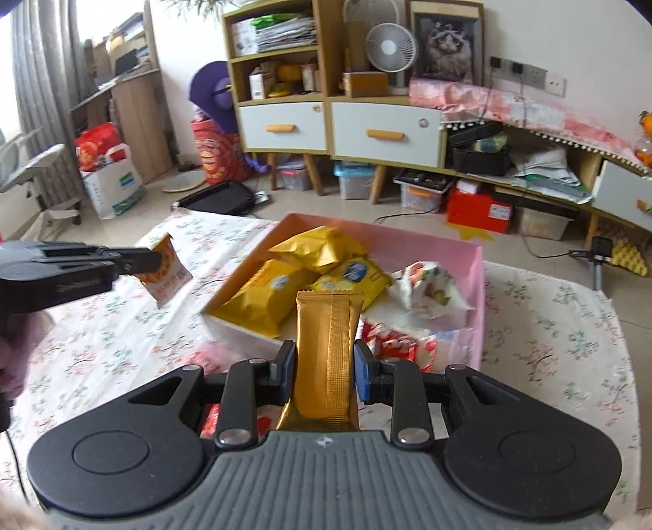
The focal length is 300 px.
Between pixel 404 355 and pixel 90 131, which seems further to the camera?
pixel 90 131

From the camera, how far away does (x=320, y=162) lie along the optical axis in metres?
1.151

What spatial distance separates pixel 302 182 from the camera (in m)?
1.218

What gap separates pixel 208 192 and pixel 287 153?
16.62 inches

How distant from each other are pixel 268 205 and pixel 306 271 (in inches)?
36.56

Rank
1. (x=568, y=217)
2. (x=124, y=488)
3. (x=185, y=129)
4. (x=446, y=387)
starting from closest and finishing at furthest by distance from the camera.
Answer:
1. (x=124, y=488)
2. (x=446, y=387)
3. (x=568, y=217)
4. (x=185, y=129)

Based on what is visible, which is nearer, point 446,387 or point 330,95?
point 446,387

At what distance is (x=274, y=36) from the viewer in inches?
30.68

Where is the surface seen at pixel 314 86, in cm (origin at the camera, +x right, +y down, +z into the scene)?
(-3.3, -73.1, 99.7)

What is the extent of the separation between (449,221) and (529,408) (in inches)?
41.51

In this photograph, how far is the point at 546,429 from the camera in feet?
0.156

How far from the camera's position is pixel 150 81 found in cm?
136.6

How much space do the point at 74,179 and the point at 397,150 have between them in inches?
86.60

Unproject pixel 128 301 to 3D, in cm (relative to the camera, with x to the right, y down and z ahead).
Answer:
(-27.6, 3.5, 36.7)

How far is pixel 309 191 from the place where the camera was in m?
1.239

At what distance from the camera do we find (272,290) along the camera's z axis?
289mm

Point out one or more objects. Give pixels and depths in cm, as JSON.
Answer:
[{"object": "orange sachet", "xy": [165, 271], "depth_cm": 20.2}, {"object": "pink box", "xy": [477, 285], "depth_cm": 29.0}, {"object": "gold bar packet", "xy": [326, 351], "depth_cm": 12.6}, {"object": "white pouch", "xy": [428, 290], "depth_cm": 27.7}]

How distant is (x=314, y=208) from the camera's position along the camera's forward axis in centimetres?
113.5
